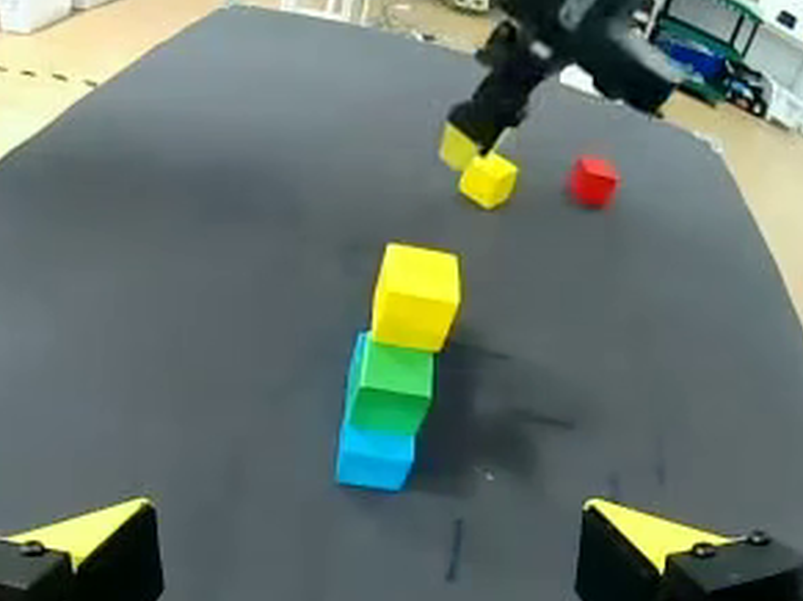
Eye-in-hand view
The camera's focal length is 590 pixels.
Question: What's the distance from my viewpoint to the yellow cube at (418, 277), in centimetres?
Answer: 23.3cm

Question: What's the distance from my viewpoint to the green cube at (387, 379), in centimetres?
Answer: 23.3cm

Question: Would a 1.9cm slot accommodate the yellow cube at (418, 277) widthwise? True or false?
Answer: false

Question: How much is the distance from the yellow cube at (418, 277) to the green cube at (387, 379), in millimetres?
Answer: 43mm

